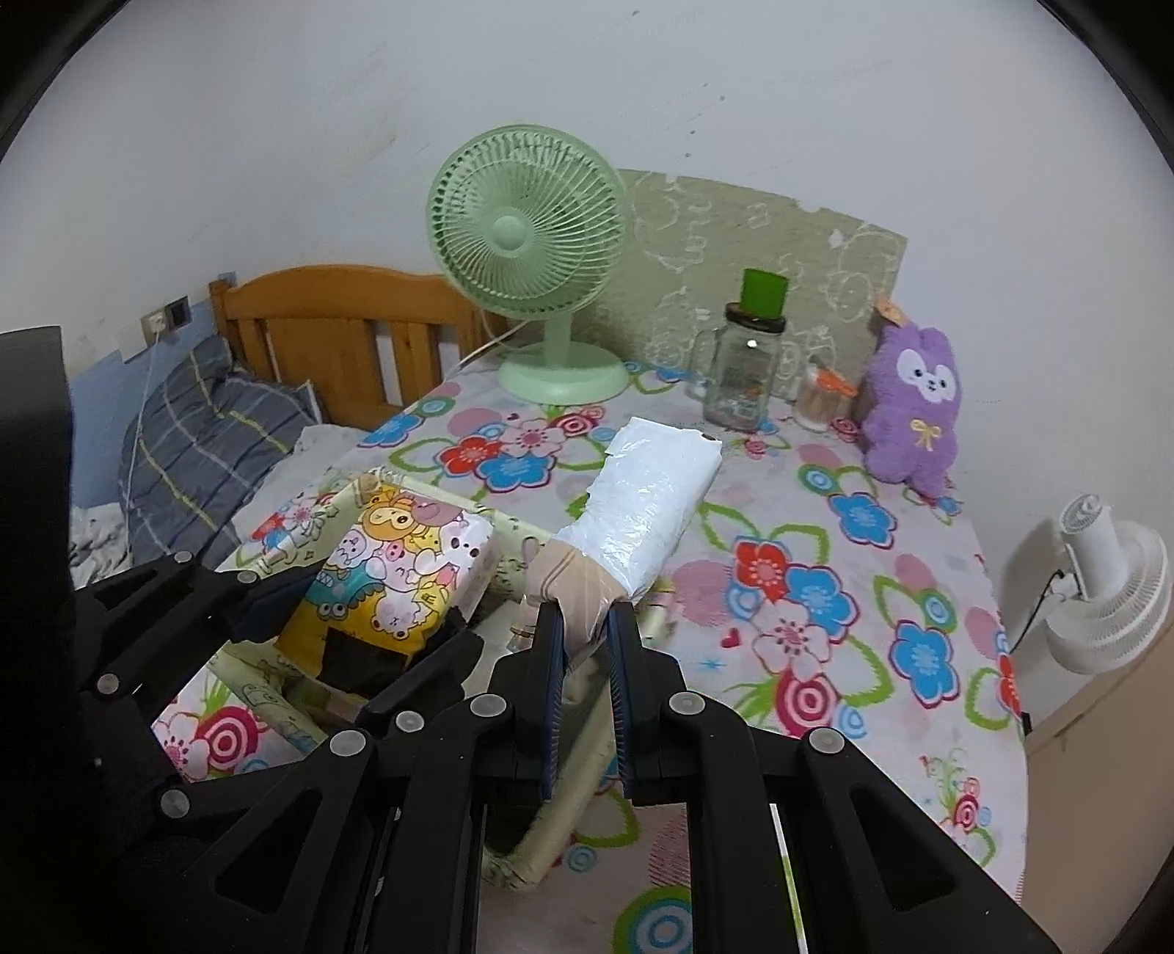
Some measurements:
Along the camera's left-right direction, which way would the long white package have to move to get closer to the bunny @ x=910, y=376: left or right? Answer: Right
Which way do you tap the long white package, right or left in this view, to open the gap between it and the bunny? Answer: Left
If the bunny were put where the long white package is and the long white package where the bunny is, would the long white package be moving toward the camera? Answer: No
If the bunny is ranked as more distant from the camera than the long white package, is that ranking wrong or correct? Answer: Correct
